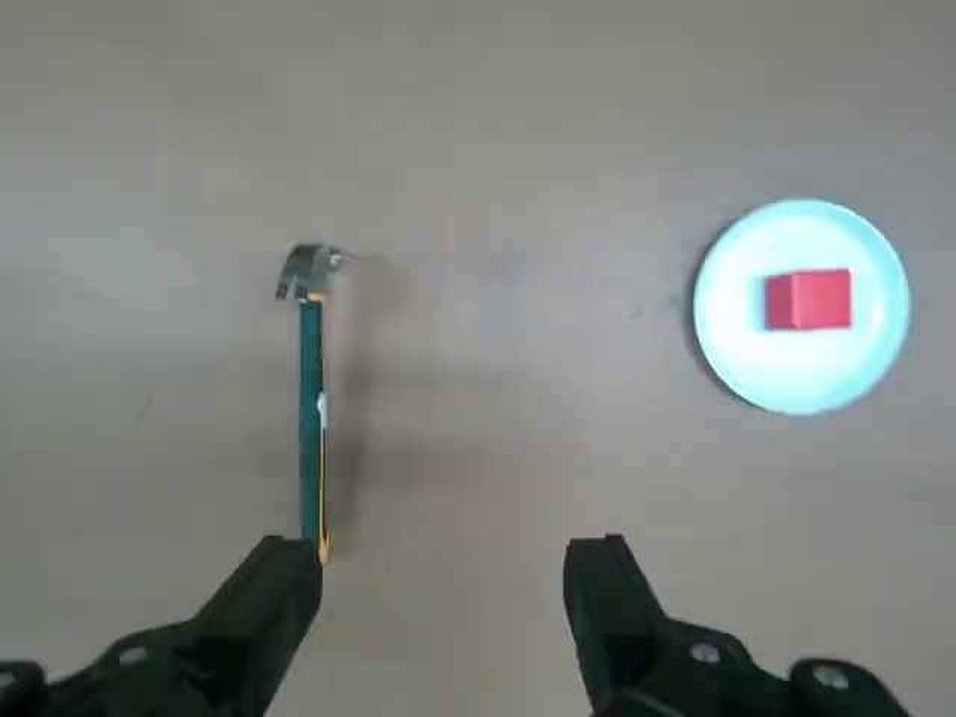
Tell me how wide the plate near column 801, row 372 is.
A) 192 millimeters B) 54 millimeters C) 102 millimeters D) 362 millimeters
A) 192 millimeters
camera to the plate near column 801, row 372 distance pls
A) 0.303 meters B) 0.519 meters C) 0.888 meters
B) 0.519 meters
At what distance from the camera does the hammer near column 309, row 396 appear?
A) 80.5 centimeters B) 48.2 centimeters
B) 48.2 centimeters
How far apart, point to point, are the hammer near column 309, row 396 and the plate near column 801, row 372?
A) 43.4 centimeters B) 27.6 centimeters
A) 43.4 centimeters
